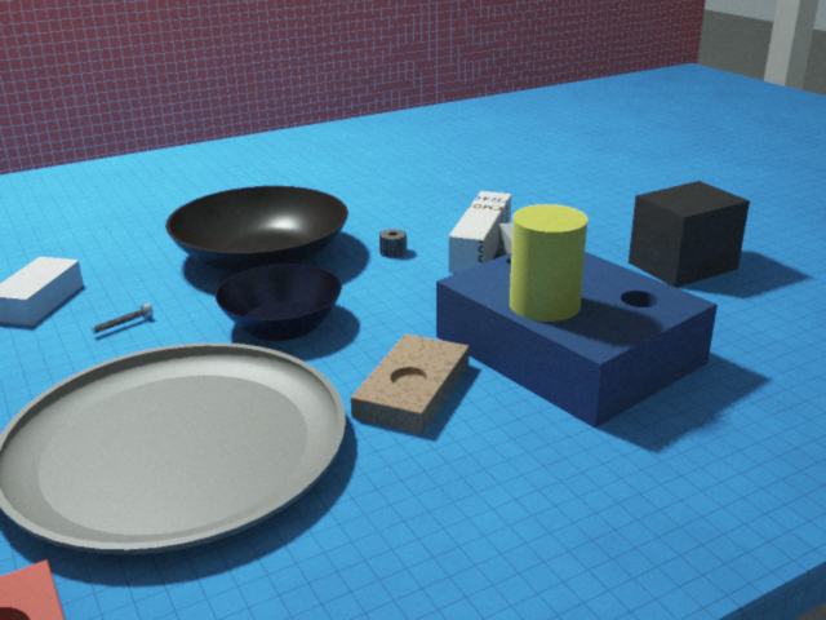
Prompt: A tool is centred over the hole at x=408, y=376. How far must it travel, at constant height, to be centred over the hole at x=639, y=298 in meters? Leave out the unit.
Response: 0.155

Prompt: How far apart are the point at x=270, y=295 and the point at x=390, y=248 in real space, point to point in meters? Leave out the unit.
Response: 0.120

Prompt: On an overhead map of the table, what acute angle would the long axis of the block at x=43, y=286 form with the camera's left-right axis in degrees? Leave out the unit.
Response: 77

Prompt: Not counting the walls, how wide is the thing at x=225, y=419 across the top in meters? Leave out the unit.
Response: 0.185

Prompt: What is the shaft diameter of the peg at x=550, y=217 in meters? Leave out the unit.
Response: 0.045

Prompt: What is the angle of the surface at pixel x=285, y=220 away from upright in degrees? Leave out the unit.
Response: 54

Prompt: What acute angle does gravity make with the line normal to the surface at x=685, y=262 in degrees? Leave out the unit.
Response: 90

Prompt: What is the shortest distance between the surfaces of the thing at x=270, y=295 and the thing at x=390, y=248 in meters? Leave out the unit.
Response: 0.088

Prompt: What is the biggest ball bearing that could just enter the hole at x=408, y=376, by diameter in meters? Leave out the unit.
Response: 0.023

